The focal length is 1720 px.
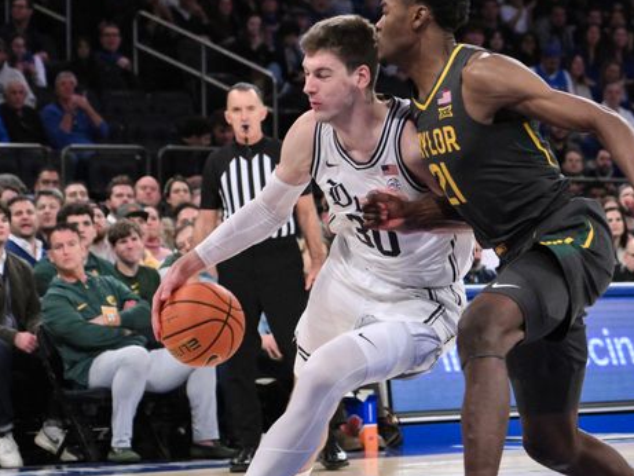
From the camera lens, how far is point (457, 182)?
5.58m

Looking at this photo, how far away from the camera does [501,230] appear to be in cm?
560

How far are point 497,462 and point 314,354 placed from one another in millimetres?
908

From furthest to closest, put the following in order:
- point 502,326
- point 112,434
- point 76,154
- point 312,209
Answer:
1. point 76,154
2. point 112,434
3. point 312,209
4. point 502,326

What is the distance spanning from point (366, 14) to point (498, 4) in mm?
2444

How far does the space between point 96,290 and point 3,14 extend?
8.17m

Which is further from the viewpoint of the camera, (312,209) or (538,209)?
(312,209)

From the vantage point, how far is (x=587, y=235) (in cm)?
552

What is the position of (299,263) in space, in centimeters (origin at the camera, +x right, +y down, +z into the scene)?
(-11, 15, 1024)

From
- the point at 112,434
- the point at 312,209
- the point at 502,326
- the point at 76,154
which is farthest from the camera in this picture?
the point at 76,154

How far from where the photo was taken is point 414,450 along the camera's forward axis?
39.4 ft

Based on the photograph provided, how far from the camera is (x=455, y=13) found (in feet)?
18.9

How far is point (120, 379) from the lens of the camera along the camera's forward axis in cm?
1138

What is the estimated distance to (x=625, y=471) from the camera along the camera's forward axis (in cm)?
579

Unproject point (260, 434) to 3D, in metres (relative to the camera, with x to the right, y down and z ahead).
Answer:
(-0.35, 1.21, 10.55)

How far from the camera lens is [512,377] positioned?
5595mm

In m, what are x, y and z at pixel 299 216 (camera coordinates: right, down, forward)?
(-0.10, -0.12, 9.97)

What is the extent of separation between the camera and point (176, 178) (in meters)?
15.1

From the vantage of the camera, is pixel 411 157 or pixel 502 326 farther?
pixel 411 157

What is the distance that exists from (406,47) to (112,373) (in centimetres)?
617

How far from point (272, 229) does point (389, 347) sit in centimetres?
81

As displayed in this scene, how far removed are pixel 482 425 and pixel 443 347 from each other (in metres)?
0.95

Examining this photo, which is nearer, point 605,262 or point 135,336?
point 605,262
